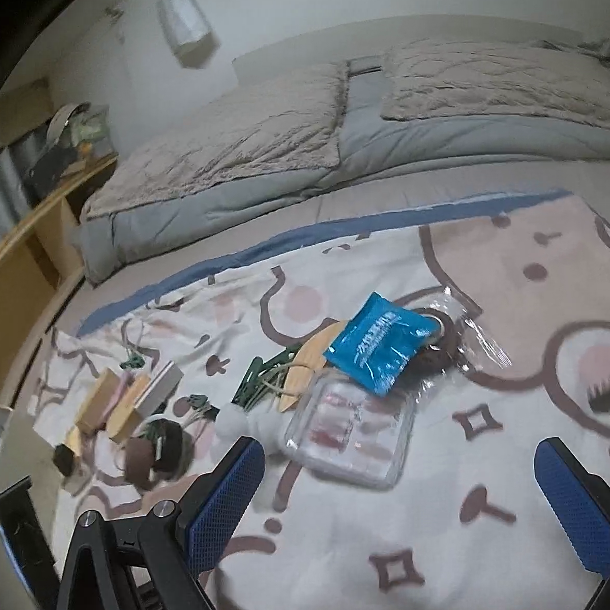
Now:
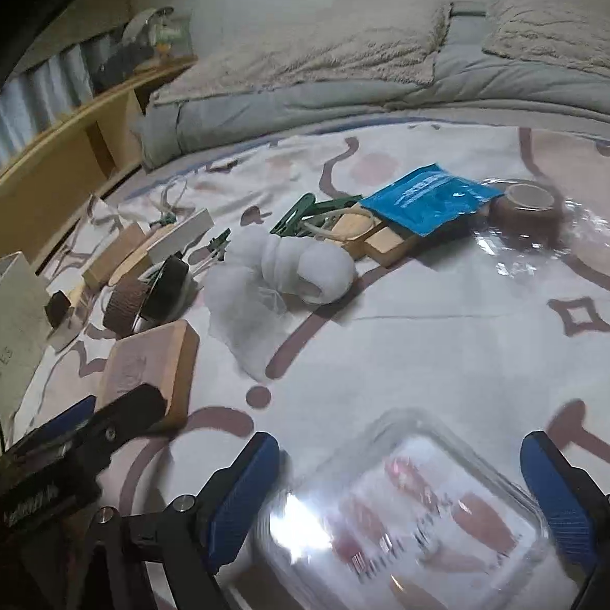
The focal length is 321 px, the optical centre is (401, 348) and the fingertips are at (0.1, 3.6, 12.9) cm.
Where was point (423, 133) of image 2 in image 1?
[337, 257]
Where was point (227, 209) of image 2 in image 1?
[191, 358]
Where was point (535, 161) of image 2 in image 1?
[436, 258]
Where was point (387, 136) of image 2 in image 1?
[307, 266]
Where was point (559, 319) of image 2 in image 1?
[461, 428]
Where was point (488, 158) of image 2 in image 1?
[397, 269]
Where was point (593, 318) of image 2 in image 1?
[488, 421]
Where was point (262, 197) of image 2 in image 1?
[218, 344]
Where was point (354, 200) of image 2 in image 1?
[296, 348]
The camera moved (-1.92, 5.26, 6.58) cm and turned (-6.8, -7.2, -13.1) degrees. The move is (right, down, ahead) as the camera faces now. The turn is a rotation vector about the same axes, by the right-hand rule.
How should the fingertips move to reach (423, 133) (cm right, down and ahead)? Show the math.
Match in image 1: (337, 257)
Lens distortion: too large to triangulate
Estimated depth ≈ 23.6 cm
Right of the camera ≈ 2.0 cm
Down from the camera ≈ -19.0 cm
From the fingertips = (right, down, depth) - fingertips = (2.0, -19.0, 23.6) - (0.1, 3.6, 12.9) = (1.9, -22.6, 10.7) cm
Between the fingers? no
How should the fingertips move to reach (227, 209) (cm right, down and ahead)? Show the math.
Match in image 1: (191, 358)
Lens distortion: too large to triangulate
Estimated depth ≈ 23.3 cm
Right of the camera ≈ -15.3 cm
Down from the camera ≈ -12.3 cm
From the fingertips = (right, down, depth) - fingertips = (-15.3, -12.3, 23.3) - (0.1, 3.6, 12.9) = (-15.4, -15.9, 10.4) cm
Between the fingers? no
